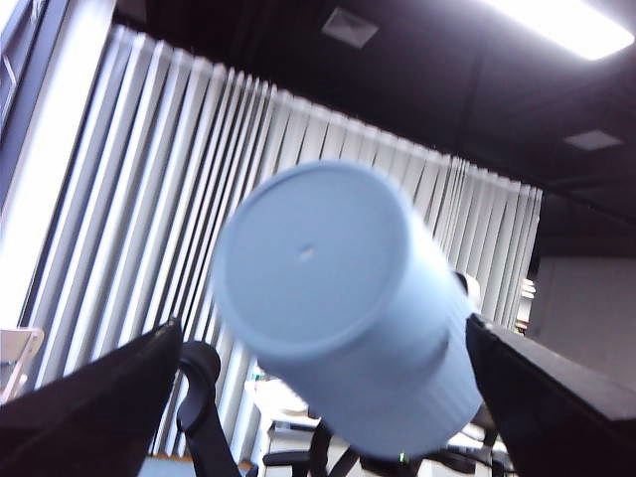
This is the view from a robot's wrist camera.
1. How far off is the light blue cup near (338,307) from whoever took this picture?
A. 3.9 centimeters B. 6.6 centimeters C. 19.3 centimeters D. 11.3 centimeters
D
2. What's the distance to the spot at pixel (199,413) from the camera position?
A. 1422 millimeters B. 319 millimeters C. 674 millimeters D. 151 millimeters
A
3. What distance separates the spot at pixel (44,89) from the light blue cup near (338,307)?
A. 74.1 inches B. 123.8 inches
B
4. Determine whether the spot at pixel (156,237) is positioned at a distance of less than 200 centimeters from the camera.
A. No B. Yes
A
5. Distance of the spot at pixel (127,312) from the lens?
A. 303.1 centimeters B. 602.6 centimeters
A
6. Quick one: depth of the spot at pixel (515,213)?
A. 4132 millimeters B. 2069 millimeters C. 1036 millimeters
A
